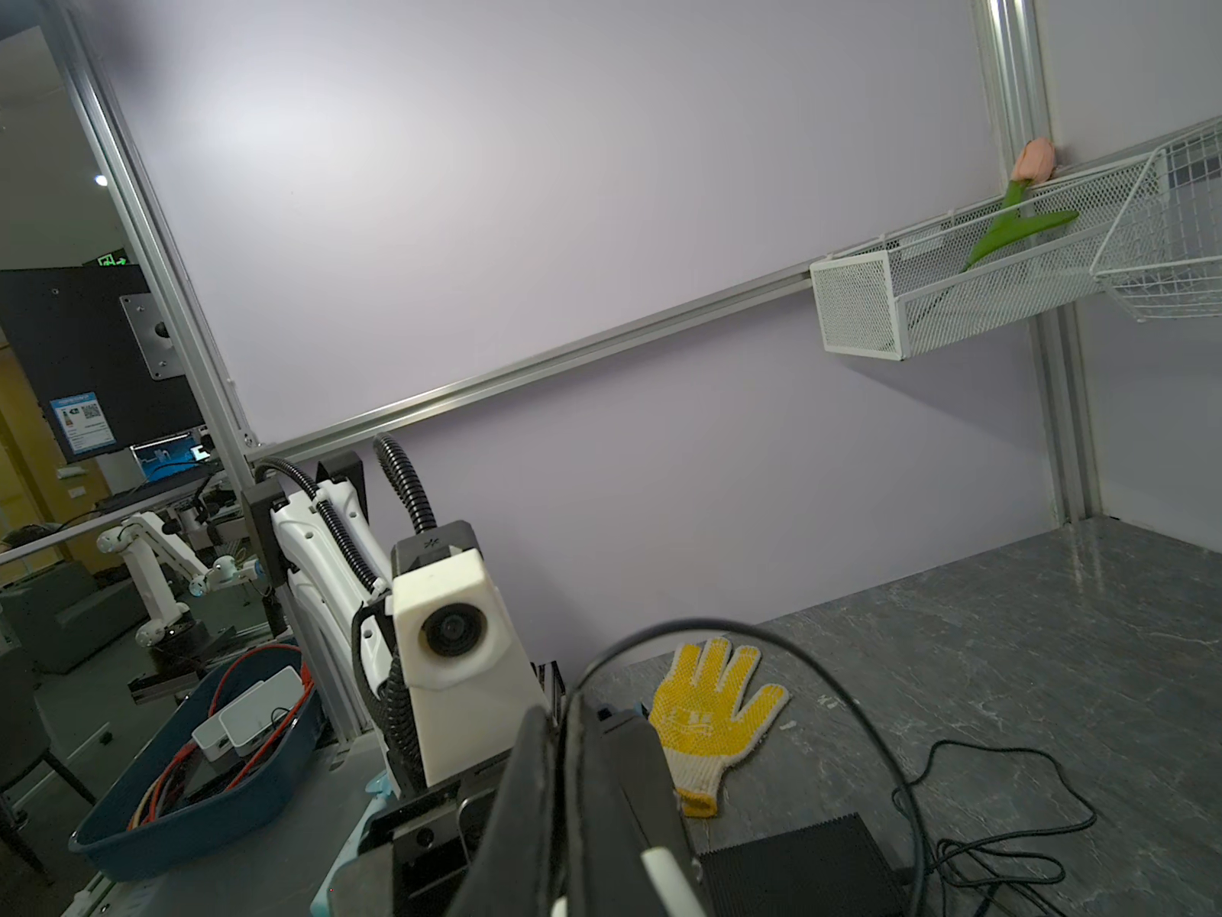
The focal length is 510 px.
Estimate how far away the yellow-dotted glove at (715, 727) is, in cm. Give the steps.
True span ≈ 11.5 cm
Edge pixels: (656, 690), (750, 750)
Span in pixels = √((750 − 656)² + (750 − 690)²) = 112 px
Distance from the camera = focal length × true span ÷ span in pixels = 510 × 11.5 ÷ 112 = 52.4 cm
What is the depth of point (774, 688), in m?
0.545
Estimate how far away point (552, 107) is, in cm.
60.5
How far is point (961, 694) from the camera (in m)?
0.472
